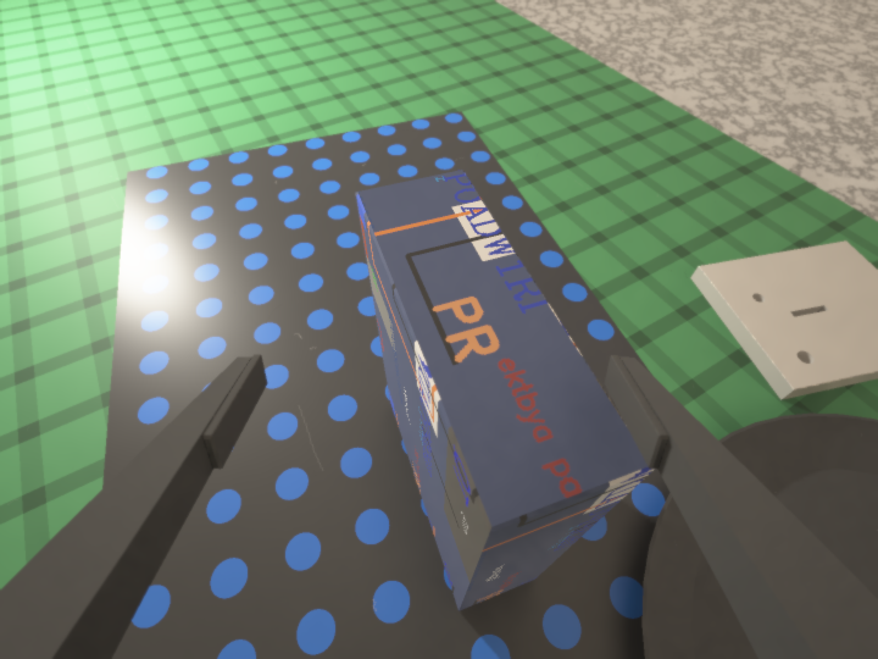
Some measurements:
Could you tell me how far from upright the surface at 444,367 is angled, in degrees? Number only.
90
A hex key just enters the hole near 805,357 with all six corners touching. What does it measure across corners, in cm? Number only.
1
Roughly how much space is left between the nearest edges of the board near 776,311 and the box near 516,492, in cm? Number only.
19
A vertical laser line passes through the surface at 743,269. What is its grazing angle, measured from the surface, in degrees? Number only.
90
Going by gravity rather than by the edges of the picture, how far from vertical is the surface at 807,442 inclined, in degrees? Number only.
63
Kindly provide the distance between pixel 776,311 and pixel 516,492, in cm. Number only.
31
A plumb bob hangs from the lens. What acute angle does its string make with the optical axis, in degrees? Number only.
36
